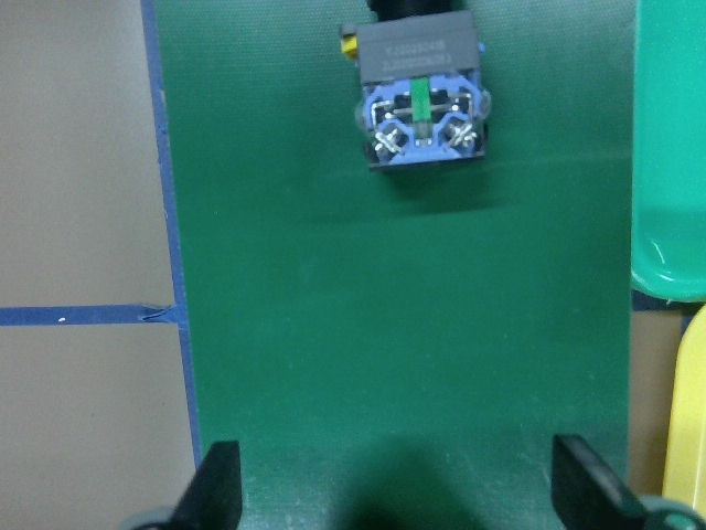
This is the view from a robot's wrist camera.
What is the distance between the camera and point (343, 326)? Roughly 6.8 inches.
What's the range from the camera to point (351, 134)? Roughly 6.4 inches.
Estimate how far from the lens point (460, 281) is. Roughly 6.6 inches.
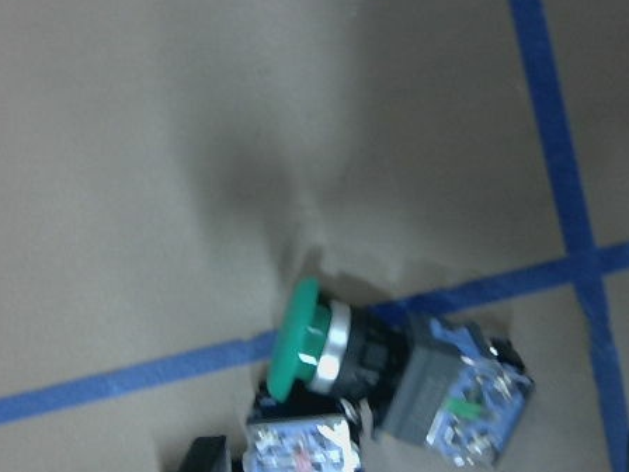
What is the distance between the camera and point (11, 79)? Roughly 8.4 inches.
What's the range from the camera to point (184, 3)? Roughly 8.0 inches.
Estimate how far from the lens point (61, 107) is. Roughly 8.5 inches.
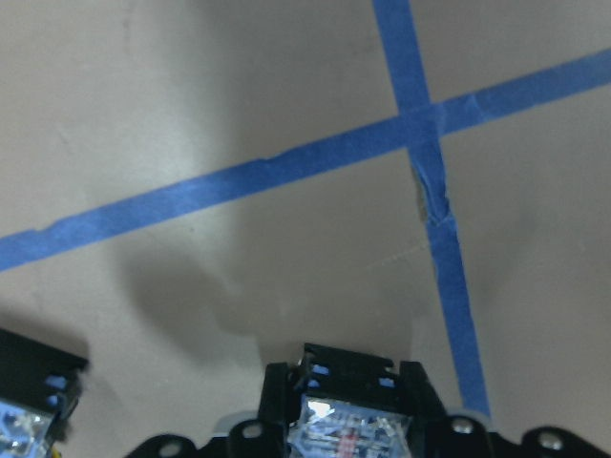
What is the distance between the camera and point (537, 271)? Roughly 6.1 inches.
What's the range from the camera to point (461, 313)? Roughly 6.2 inches.
Estimate how far from the lens point (203, 199) is. Roughly 5.4 inches.
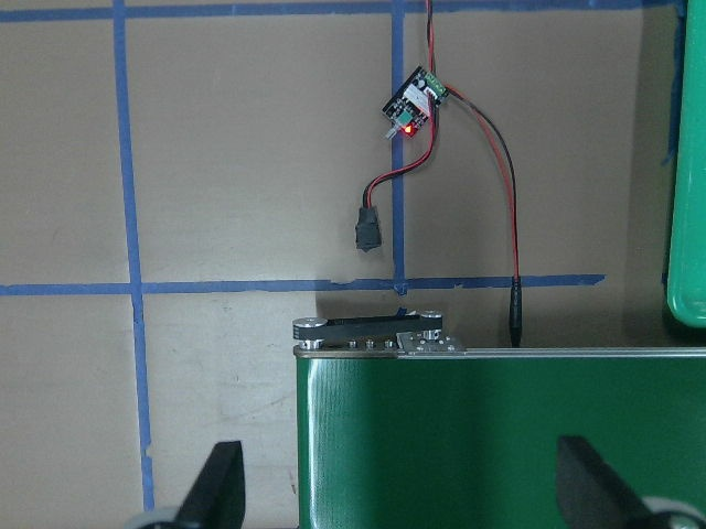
What is the distance between the camera and point (388, 417)? Roughly 15.7 inches.
What's the range from the camera to point (397, 219)? Roughly 17.9 inches.
Estimate how far from the lens point (544, 128) is. Roughly 17.6 inches.
